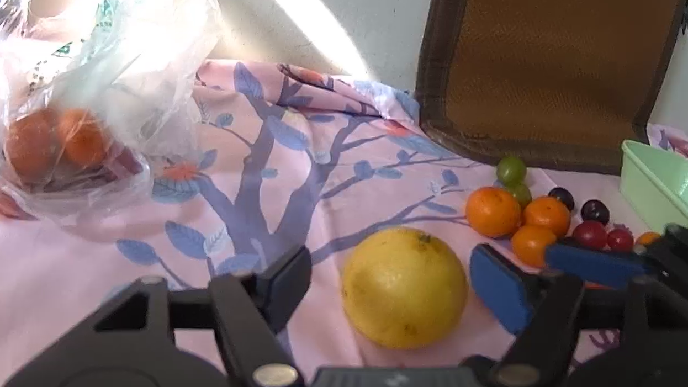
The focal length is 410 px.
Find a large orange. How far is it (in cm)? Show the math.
Location: (492, 210)
Opposite edges: (465, 212), (520, 212)
Span in pixels = 520 - 465 = 55 px
Real span ≈ 4.2 cm
Depth = focal length × real span / span in pixels = 410 × 4.2 / 55 = 31.3 cm
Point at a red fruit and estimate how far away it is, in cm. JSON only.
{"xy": [591, 235], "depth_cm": 30.3}
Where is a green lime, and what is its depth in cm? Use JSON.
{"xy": [511, 168], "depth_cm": 37.2}
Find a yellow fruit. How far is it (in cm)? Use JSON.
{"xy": [403, 280], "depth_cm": 17.6}
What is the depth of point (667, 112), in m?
0.606
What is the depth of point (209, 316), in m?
0.085
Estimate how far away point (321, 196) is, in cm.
28.6
